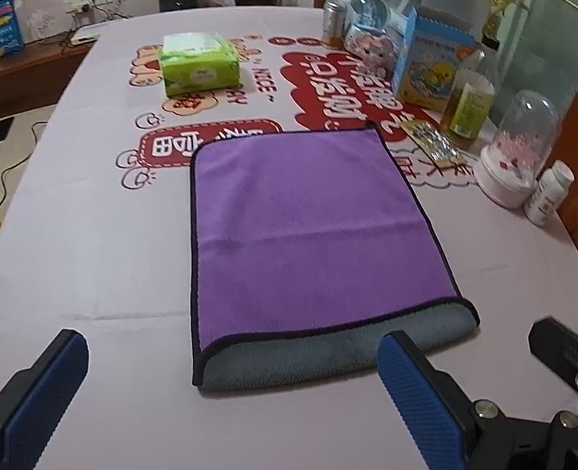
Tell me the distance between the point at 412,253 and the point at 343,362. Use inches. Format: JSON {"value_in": 6.4}
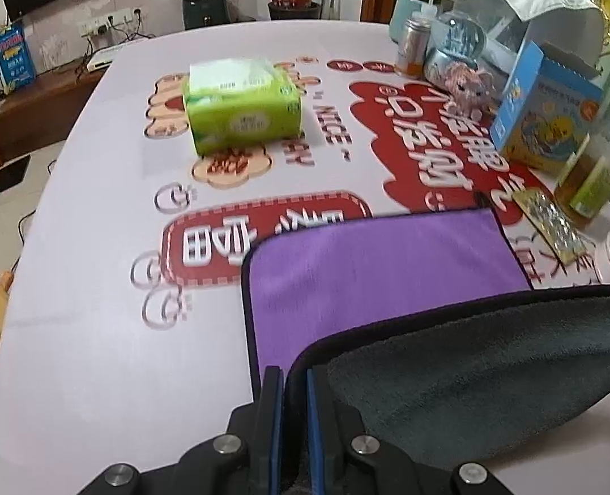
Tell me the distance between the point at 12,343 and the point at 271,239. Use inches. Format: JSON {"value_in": 11.5}
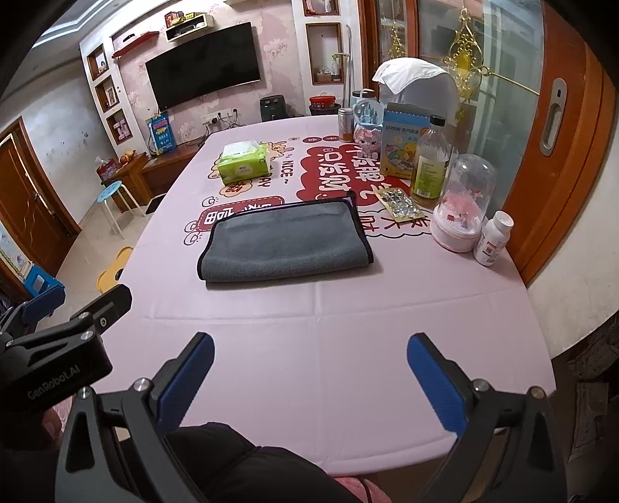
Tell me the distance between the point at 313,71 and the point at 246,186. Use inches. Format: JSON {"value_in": 71.6}
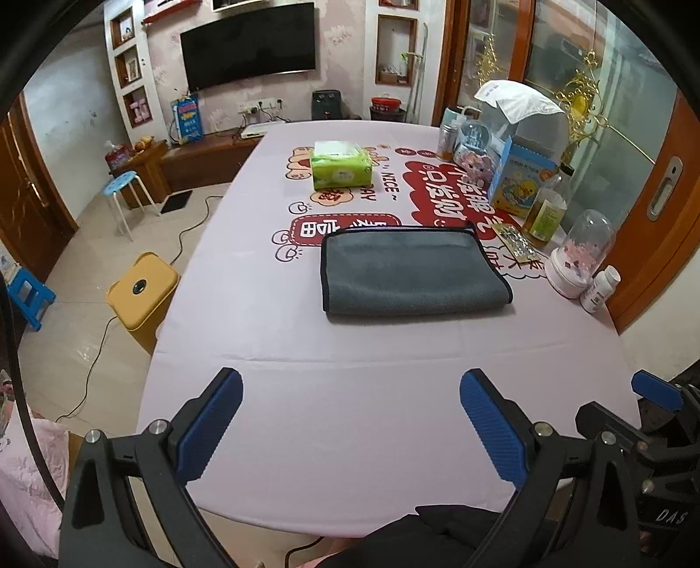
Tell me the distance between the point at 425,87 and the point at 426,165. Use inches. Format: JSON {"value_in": 58.5}
